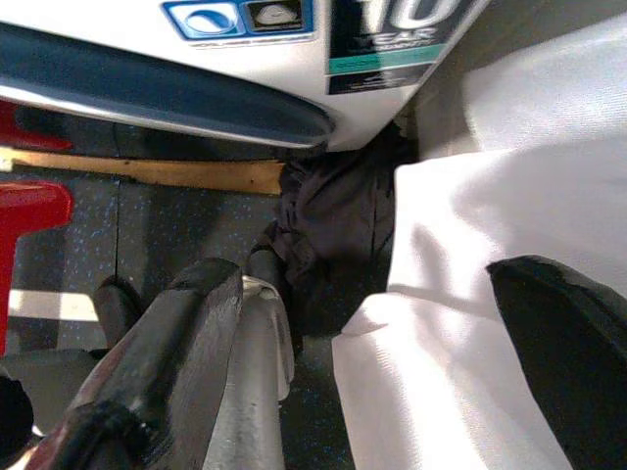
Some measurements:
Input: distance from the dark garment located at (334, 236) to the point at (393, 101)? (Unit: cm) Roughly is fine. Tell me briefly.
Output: roughly 35 centimeters
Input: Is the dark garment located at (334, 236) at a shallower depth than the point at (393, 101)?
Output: No.
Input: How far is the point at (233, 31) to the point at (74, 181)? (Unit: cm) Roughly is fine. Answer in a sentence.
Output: The distance is about 62 centimeters.
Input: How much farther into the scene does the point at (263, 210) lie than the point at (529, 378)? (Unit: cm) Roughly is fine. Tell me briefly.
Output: Close to 56 centimeters.
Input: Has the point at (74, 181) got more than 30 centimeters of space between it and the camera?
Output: Yes.
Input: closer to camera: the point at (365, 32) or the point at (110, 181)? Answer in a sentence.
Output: The point at (365, 32) is in front.
